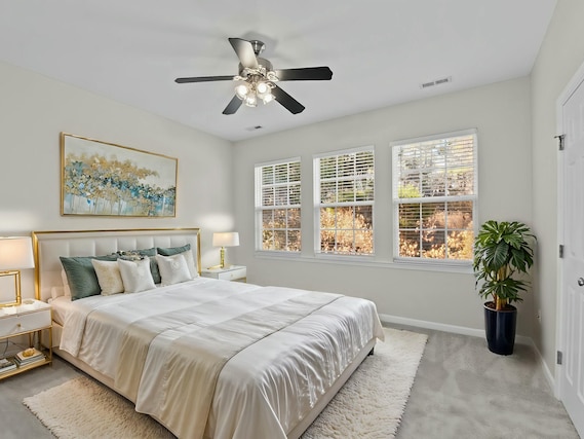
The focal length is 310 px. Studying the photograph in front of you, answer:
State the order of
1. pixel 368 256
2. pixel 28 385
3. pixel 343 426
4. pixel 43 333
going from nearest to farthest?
pixel 343 426 → pixel 28 385 → pixel 43 333 → pixel 368 256

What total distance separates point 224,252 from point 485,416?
3.91 metres

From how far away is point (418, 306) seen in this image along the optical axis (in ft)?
13.2

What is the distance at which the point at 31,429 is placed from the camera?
195cm

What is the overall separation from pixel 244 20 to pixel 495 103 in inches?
115

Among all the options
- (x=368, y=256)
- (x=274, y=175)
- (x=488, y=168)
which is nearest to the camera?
(x=488, y=168)

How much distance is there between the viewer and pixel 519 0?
2.26m

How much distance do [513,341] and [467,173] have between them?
1.88m

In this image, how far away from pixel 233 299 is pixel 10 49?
3050mm

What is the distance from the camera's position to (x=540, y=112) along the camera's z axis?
9.75 ft

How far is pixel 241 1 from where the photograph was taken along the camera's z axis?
2.16m

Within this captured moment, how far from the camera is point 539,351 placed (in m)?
3.09

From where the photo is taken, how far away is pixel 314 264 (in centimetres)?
481

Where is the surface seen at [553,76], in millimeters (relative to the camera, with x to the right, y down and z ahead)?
(2053, -1121, 2506)

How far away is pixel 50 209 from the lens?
10.6 feet

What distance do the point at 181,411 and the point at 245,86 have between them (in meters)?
2.38

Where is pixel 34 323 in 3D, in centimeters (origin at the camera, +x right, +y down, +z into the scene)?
(-232, 93, 266)

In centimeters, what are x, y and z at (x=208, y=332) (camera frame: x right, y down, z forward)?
(-58, 78, 209)

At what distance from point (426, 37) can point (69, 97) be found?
3701mm

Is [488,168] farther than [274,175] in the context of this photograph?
No

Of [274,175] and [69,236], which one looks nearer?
[69,236]

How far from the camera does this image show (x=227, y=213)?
5563 mm

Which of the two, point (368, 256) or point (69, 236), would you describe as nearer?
point (69, 236)
